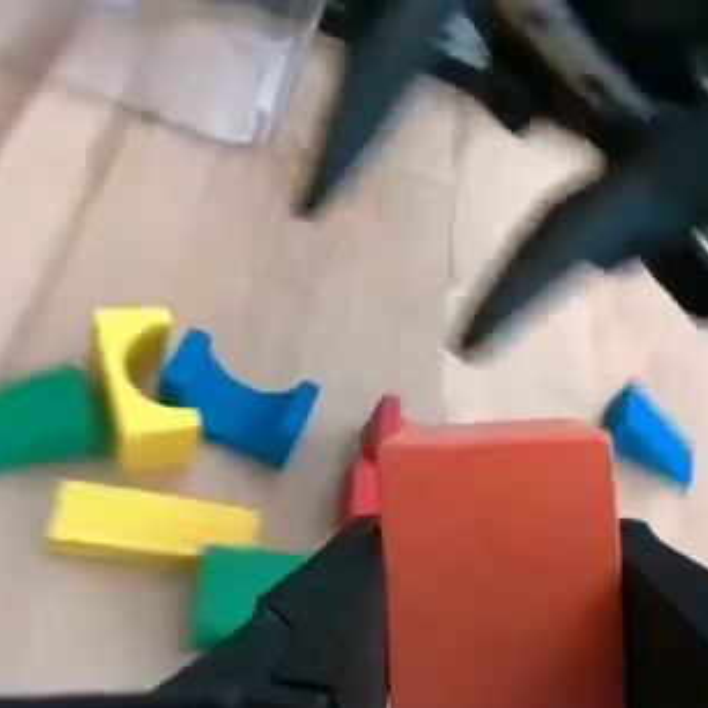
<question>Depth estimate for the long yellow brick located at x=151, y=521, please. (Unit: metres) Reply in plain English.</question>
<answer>The long yellow brick located at x=151, y=521 appears at a camera distance of 0.275m.</answer>
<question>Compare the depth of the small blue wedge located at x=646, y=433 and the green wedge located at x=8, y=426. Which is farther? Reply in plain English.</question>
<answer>Depth comparison of the small blue wedge located at x=646, y=433 and the green wedge located at x=8, y=426: the farther is the small blue wedge.</answer>
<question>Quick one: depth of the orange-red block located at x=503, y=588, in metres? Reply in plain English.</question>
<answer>In camera coordinates, the orange-red block located at x=503, y=588 has a depth of 0.091m.</answer>
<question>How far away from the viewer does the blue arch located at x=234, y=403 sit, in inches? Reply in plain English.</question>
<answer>The blue arch located at x=234, y=403 has a depth from the camera of 12.6in.</answer>
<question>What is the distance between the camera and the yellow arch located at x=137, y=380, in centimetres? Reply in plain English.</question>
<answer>Seen from the camera, the yellow arch located at x=137, y=380 lies at a depth of 30.0cm.</answer>
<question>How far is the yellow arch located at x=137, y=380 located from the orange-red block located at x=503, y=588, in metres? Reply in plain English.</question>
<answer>In the real scene, the yellow arch located at x=137, y=380 and the orange-red block located at x=503, y=588 are separated by 0.249m, point to point.</answer>
